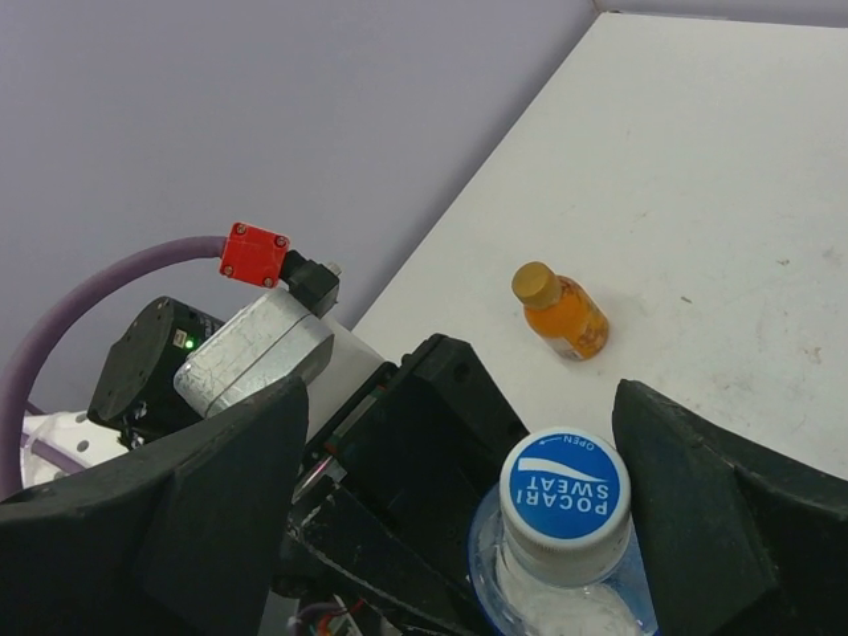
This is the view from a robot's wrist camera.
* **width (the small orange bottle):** 6.2 centimeters
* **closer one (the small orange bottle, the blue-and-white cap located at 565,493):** the blue-and-white cap
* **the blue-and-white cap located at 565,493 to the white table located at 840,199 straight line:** 54.1 centimeters
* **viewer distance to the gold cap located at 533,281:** 53.2 centimeters
